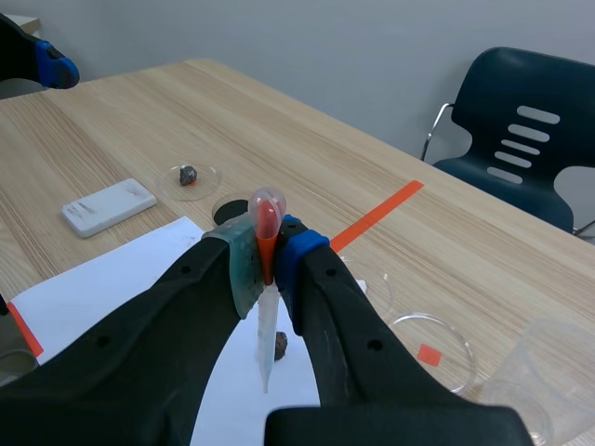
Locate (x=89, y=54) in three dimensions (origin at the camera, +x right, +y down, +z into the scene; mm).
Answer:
(-705, -550, 1184)

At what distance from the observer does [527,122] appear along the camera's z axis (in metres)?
1.020

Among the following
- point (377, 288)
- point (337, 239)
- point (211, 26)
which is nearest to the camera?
point (377, 288)

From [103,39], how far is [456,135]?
1.181m

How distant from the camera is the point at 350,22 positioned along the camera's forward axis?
41.47 inches

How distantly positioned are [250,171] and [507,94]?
82.8 cm

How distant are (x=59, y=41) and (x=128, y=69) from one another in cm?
20.6

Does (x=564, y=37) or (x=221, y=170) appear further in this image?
(x=564, y=37)

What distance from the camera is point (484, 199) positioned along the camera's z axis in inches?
22.47

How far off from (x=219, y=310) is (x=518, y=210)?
0.582 metres

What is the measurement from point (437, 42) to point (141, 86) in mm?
800

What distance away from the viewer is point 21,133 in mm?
591

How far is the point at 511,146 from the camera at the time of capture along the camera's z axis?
3.560 ft

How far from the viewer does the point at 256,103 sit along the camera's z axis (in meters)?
0.748

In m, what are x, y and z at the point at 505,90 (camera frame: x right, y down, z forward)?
(0.561, -0.363, 0.999)

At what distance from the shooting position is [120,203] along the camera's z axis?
470mm

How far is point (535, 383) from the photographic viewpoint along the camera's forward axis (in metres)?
0.261

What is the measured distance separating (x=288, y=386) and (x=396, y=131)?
1.059 m

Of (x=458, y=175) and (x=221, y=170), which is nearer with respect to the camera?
(x=221, y=170)

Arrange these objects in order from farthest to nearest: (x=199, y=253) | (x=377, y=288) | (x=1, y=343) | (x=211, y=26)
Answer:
(x=211, y=26)
(x=1, y=343)
(x=377, y=288)
(x=199, y=253)

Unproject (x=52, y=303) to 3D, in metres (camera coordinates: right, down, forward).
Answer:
(-0.256, 0.084, 0.366)

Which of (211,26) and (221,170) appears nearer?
(221,170)

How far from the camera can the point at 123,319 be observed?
68 millimetres
